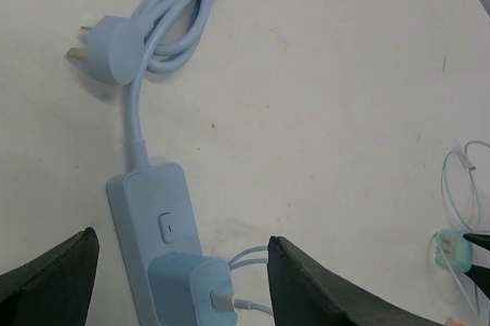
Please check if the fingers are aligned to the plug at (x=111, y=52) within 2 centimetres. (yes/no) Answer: No
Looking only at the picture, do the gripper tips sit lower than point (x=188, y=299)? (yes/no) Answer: No
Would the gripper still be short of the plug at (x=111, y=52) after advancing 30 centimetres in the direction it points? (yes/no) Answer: No
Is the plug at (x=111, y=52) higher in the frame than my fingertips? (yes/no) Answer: Yes
